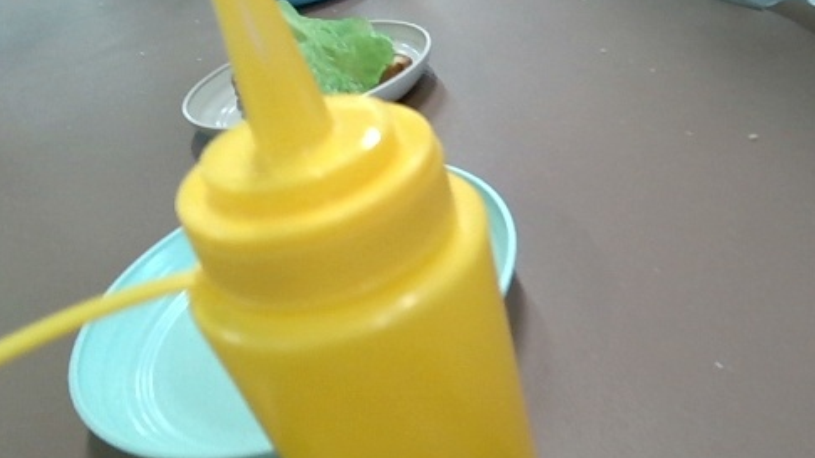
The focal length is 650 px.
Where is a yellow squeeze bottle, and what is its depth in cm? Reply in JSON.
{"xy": [349, 307], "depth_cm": 8.2}
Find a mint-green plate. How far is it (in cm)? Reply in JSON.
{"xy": [151, 388], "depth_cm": 27.3}
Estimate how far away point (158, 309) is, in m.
0.32
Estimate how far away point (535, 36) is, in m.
0.55
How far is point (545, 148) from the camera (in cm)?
39.5
